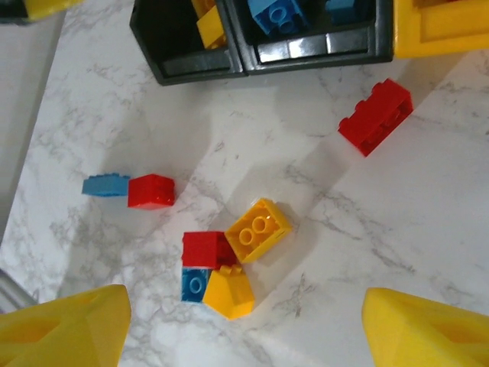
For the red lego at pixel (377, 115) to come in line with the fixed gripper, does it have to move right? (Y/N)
N
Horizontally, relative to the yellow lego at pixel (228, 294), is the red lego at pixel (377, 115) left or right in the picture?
right
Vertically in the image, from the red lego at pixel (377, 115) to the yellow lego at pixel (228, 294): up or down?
down
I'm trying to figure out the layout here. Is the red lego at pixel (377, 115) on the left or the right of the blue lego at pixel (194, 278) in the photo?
right
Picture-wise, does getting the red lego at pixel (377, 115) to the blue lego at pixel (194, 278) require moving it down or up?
down
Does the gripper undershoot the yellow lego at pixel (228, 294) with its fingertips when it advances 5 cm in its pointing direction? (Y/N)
Y
